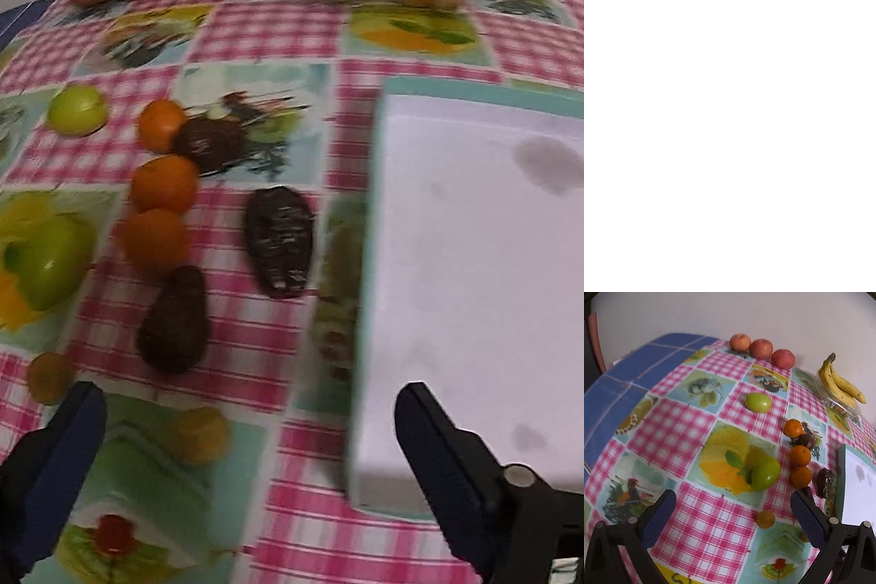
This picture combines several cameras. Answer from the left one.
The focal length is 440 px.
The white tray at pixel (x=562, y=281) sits 17.9 cm from the camera.
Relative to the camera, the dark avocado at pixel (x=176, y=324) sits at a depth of 18.4 cm.
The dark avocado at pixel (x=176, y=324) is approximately 2.9 cm in width.
